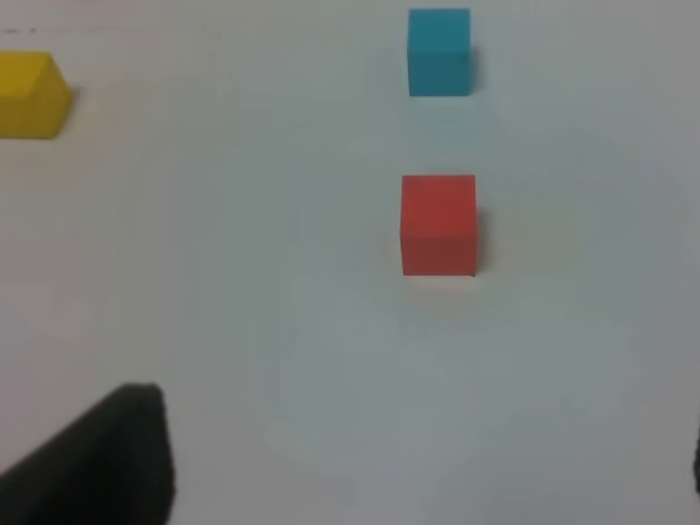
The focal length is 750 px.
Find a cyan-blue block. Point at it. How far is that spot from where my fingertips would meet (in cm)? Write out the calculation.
Where the fingertips would meet: at (425, 423), depth ≈ 12.0 cm
Cyan-blue block: at (438, 51), depth ≈ 43.7 cm
Ahead = object depth - fingertip depth = 43.7 - 12.0 = 31.7 cm
Right of the fingertips ≈ 2.0 cm
Down from the fingertips ≈ -13.5 cm
Distance = sqrt(ahead^2 + right^2 + down^2) = sqrt(31.7^2 + 2.0^2 + (-13.5)^2) = 34.5 cm
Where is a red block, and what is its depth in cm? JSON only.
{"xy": [438, 222], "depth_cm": 36.1}
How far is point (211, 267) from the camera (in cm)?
39.6
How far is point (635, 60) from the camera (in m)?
0.48
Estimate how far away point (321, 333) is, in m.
0.37
